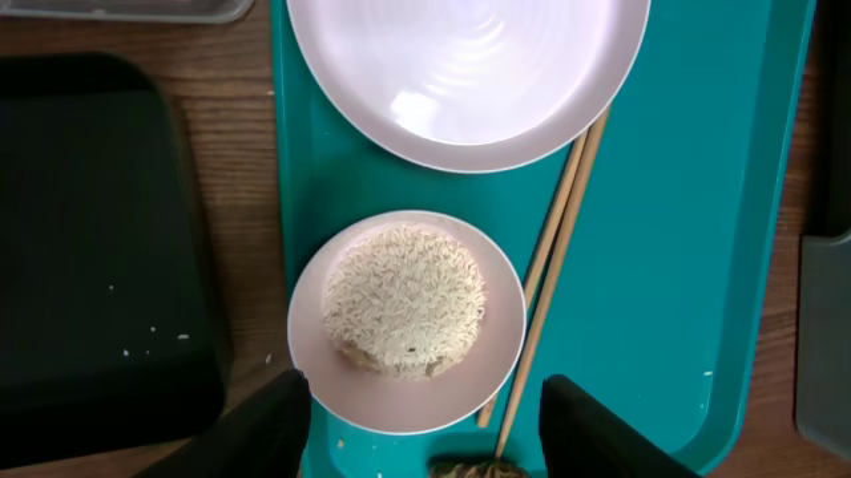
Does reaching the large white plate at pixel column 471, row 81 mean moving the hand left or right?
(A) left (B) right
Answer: (B) right
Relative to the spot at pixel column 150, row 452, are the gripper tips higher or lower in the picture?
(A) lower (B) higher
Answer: (B) higher
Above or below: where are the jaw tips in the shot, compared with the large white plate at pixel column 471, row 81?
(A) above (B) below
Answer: (B) below
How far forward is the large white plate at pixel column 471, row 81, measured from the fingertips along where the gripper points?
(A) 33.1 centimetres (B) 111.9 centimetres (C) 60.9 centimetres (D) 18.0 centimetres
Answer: (D) 18.0 centimetres
